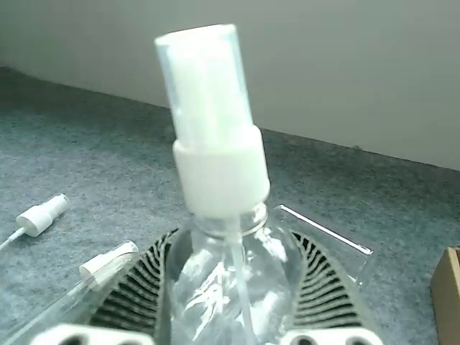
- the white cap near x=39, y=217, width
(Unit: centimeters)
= 2.0
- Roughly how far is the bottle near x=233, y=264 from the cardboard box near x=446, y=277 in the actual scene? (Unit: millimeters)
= 219
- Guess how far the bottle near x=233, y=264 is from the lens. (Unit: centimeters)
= 8.5
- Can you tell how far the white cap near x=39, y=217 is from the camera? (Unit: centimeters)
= 28.8
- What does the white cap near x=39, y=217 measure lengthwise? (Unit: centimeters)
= 5.0
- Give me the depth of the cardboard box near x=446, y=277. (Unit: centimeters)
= 23.4
